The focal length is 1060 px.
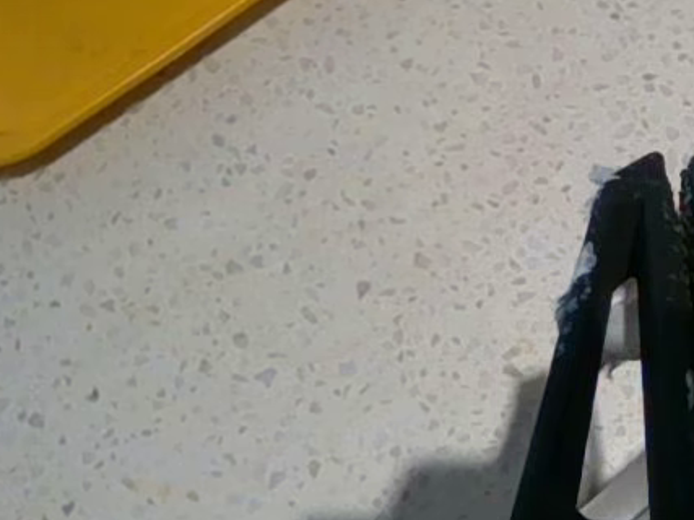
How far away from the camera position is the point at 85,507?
11.68 inches

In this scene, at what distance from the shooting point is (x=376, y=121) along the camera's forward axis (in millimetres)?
318

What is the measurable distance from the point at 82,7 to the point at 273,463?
0.507 feet

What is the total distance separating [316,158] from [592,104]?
8.3 cm

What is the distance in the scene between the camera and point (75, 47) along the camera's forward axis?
34.1 centimetres

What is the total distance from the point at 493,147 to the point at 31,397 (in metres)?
0.144

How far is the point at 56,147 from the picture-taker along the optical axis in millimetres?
334

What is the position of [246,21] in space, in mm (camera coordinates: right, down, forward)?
(-29, -73, 337)

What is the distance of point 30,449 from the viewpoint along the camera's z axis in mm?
305

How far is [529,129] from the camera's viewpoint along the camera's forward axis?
0.309 metres

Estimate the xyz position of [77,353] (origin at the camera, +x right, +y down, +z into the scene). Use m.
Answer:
(-0.071, 0.025, 0.312)

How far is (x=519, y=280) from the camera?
294mm

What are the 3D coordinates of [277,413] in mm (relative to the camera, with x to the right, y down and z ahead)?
(-17, 41, 295)

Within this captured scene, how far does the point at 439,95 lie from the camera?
1.042ft

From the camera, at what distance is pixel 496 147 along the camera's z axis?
1.012 feet

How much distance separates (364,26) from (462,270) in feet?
0.280

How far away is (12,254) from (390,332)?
0.365 ft

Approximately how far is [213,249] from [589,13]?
133 mm
